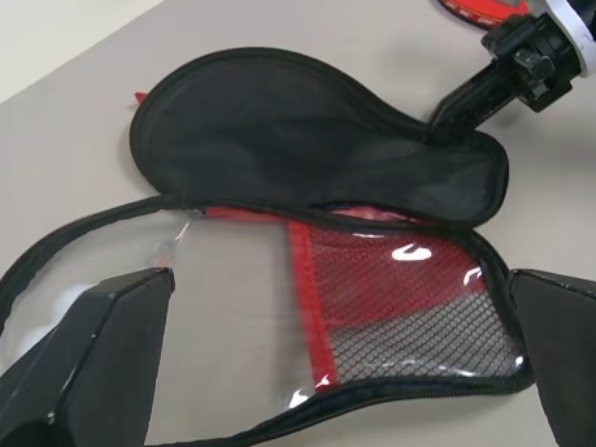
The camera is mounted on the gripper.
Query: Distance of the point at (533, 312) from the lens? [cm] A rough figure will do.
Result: about 9 cm
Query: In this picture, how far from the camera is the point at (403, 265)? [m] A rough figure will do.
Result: about 0.29 m
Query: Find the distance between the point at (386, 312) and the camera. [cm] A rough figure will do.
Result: about 27 cm
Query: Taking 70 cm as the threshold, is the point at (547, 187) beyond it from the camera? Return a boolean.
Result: false
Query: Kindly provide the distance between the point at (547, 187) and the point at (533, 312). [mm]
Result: about 272 mm
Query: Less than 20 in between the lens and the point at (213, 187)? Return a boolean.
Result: true
